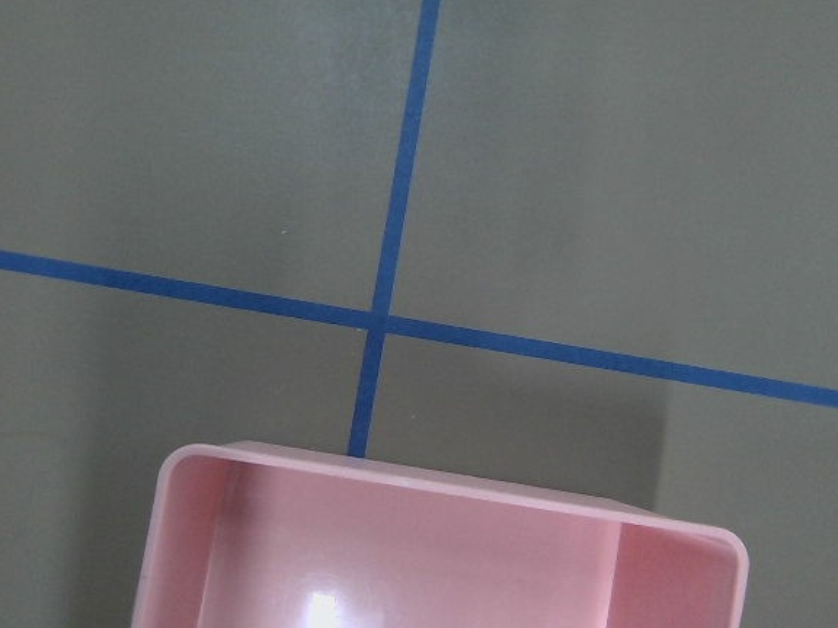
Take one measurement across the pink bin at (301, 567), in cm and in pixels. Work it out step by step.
Physical size ≈ 24.5 cm
Opposite edges: (143, 565), (747, 565)
Apparent size = 747 - 143 = 604 px
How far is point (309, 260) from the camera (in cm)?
37.5
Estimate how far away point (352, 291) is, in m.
0.376
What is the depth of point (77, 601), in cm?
36.1
